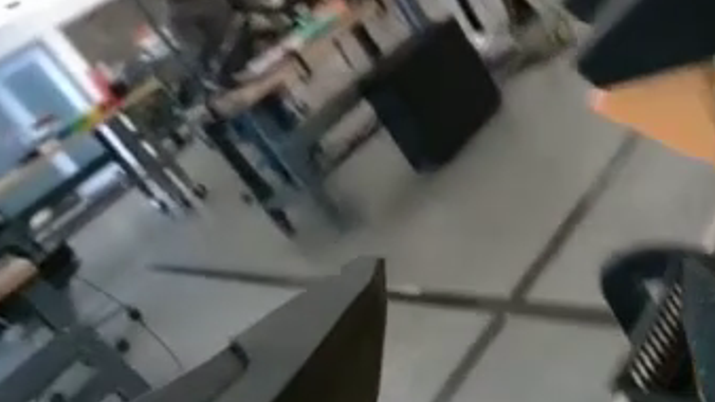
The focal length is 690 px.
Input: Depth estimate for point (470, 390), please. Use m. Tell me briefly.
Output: Approximately 1.94 metres.
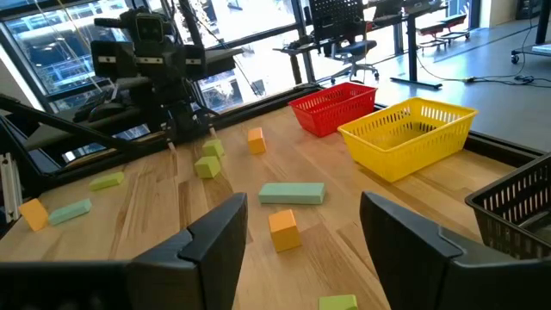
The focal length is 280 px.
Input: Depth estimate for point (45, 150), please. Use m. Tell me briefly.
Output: Approximately 0.80 metres.
